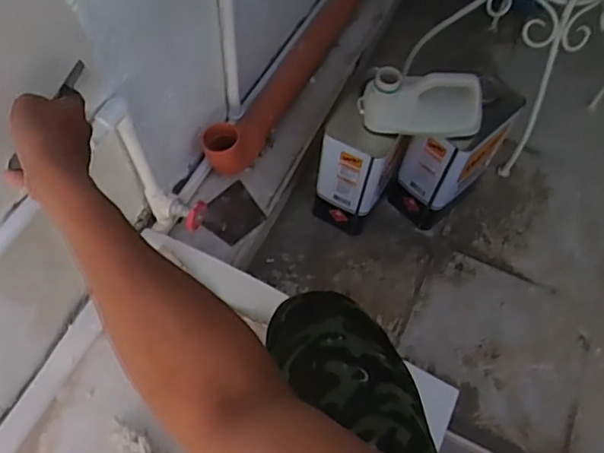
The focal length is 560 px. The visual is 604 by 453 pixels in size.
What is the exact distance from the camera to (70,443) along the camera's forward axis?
72.7 cm

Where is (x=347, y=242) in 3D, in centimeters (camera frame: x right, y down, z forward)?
(8.4, 2.9, 103.2)

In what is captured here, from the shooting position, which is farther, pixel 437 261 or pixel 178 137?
pixel 437 261

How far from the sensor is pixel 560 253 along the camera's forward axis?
106.7cm

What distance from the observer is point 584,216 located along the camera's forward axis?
1.088m

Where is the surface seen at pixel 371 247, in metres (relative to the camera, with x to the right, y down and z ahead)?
(0.128, 0.039, 1.028)

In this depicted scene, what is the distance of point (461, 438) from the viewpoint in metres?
0.833

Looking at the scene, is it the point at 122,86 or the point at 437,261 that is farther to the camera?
the point at 437,261

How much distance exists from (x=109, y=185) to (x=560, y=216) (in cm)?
84.1

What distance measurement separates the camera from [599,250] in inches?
40.41

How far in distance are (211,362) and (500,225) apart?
82.9 centimetres

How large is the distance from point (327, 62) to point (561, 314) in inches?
26.54

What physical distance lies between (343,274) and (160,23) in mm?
517

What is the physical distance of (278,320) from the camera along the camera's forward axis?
67.5cm

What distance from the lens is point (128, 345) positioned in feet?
1.352

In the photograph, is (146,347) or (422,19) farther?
(422,19)

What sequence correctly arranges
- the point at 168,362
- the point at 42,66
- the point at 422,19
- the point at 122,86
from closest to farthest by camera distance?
the point at 168,362 < the point at 42,66 < the point at 122,86 < the point at 422,19

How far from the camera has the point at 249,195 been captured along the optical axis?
38.52 inches

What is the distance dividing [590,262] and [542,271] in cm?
8.5

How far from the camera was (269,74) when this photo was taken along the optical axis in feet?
3.640

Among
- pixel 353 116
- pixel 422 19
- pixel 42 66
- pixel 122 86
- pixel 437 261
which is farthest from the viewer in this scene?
pixel 422 19

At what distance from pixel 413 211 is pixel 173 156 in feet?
1.471

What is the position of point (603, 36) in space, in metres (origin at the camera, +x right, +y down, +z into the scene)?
(0.711, -0.448, 1.315)
